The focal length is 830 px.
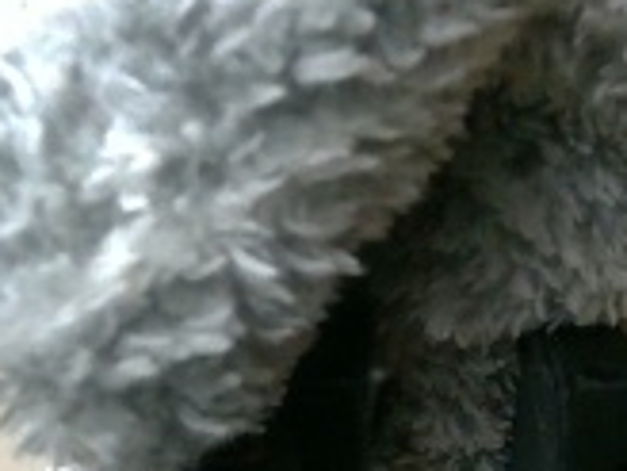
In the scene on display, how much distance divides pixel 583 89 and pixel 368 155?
21mm

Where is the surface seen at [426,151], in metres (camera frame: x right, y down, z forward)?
(0.010, -0.007, 0.070)

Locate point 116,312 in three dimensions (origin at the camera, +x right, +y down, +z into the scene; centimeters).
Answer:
(-1.5, 0.6, 6.5)

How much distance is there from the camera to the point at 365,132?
65 millimetres

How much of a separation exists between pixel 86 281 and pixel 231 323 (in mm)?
12

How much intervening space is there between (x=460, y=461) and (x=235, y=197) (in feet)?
0.148

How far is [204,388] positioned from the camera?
0.067 meters

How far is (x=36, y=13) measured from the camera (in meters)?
0.068

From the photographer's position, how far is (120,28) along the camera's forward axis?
0.213 ft

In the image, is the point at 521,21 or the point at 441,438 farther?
the point at 441,438

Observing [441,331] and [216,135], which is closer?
[216,135]

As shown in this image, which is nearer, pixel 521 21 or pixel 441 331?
pixel 521 21

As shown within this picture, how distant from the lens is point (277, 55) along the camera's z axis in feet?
0.206

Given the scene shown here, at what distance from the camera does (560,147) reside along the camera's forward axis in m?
0.078

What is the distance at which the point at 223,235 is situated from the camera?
0.212 ft

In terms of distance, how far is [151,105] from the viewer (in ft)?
0.214

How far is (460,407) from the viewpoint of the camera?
0.090 m

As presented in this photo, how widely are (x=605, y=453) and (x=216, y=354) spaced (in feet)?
0.122

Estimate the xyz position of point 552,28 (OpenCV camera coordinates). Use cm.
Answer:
(2.0, -1.7, 6.9)

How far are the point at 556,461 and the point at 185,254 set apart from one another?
40 millimetres
